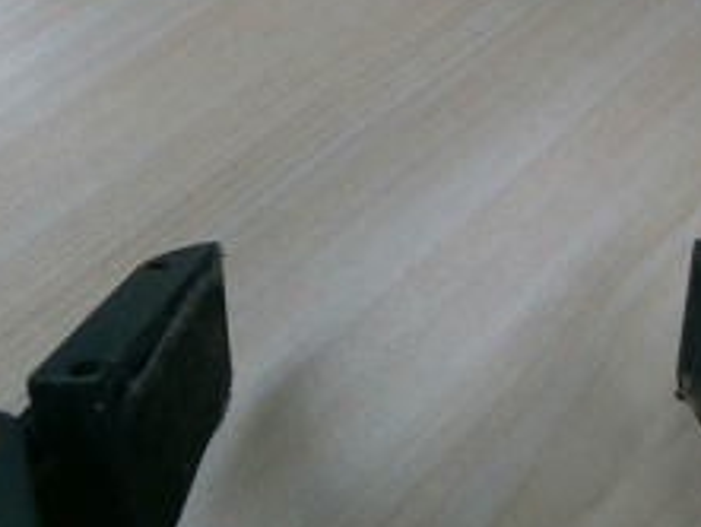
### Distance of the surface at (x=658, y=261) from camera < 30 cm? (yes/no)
Yes

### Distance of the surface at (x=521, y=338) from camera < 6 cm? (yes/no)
No

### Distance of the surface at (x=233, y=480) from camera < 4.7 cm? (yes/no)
No

